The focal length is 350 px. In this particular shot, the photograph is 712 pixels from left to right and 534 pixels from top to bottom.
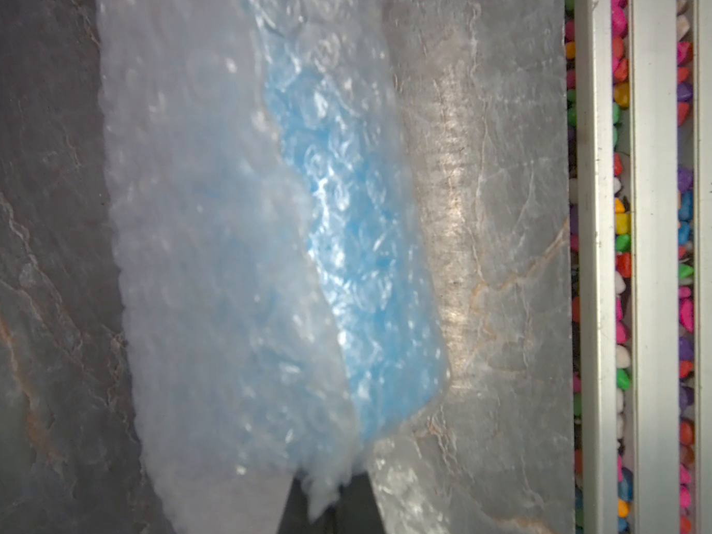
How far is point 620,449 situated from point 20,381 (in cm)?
28.3

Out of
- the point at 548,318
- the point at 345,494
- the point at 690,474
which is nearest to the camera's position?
the point at 345,494

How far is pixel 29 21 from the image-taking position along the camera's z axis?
0.132 m

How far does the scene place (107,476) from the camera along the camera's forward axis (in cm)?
15.0

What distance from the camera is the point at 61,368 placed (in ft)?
0.473

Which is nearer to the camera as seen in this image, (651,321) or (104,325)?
(104,325)

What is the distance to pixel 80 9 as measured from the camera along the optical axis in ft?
0.439

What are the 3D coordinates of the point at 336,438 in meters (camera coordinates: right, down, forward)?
(-0.005, 0.040, 0.087)

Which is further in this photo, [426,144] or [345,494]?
[426,144]

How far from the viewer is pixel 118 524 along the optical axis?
15.2 cm

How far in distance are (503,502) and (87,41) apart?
268 mm

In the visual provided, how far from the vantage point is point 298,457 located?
0.088 metres

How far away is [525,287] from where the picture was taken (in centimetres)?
16.6

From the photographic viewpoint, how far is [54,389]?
14.4cm

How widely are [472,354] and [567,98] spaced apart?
119mm

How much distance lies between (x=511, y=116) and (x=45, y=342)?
0.227 m

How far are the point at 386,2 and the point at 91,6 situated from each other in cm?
12.7

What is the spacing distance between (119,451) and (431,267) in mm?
161

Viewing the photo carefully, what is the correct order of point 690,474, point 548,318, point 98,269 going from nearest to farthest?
1. point 98,269
2. point 548,318
3. point 690,474

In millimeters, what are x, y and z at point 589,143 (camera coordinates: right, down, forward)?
(106, -53, 170)

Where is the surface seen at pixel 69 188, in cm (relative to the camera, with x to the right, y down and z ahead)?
(-12.5, -3.2, 13.9)

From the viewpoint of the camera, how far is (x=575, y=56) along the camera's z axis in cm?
16.8

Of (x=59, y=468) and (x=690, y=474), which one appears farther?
(x=690, y=474)
